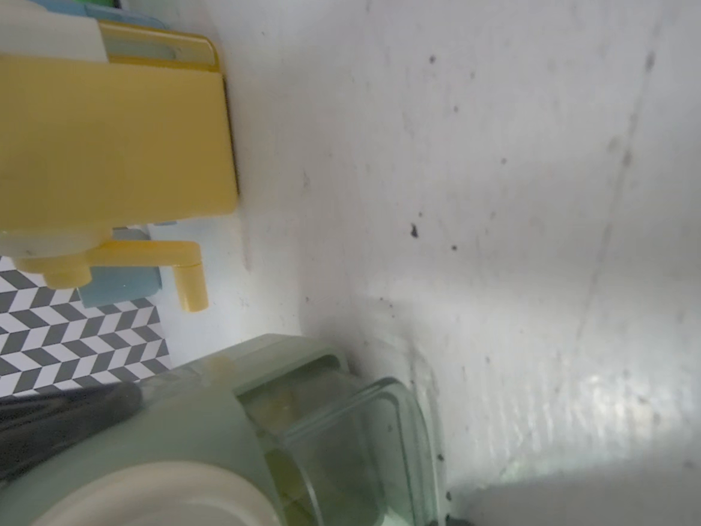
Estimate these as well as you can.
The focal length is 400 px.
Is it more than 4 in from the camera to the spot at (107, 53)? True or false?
True
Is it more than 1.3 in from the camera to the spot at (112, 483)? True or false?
True
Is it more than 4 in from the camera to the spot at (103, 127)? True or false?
True
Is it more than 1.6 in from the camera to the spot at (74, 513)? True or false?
True
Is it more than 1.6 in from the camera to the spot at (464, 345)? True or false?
True
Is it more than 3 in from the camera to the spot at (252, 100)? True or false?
True
